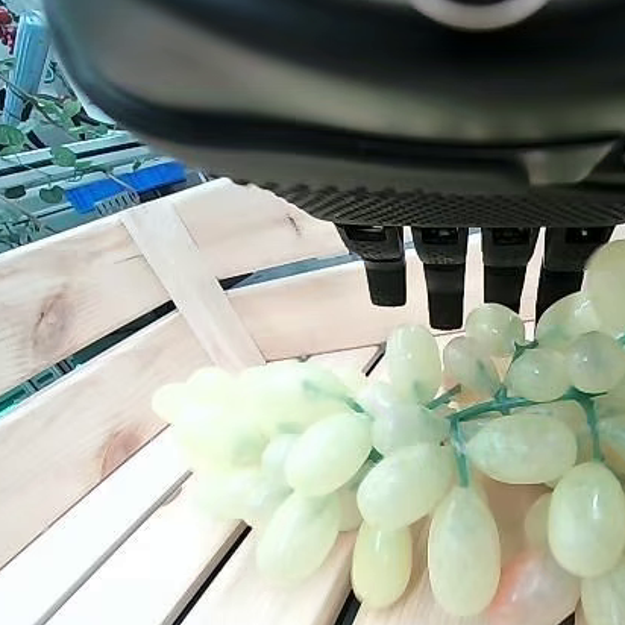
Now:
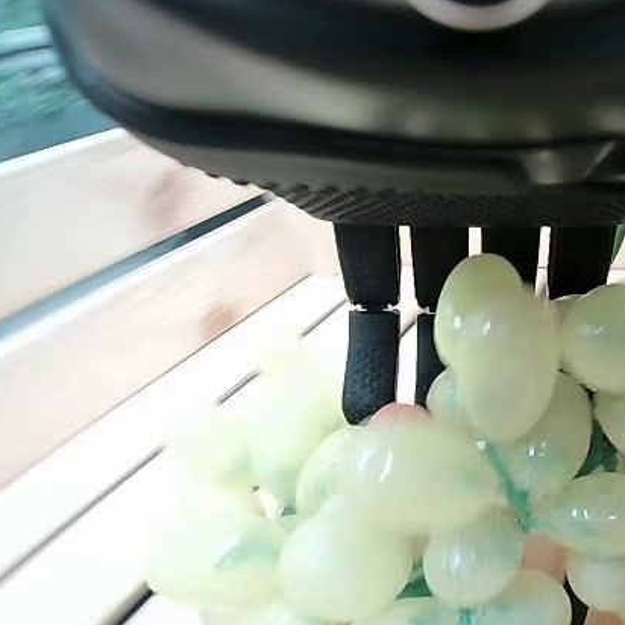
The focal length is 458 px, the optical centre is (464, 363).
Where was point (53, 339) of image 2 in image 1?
out of view
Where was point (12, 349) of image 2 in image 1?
out of view
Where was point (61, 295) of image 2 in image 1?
out of view
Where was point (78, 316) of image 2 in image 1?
out of view
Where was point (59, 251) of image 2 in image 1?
out of view
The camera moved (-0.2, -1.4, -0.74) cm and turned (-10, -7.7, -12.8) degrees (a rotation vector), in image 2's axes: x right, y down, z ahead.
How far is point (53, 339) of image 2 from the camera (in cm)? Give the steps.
Same point in image 1: out of view, so can't triangulate
Estimated depth ≈ 23.7 cm
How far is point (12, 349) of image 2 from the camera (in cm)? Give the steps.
Same point in image 1: out of view, so can't triangulate
Estimated depth ≈ 22.4 cm
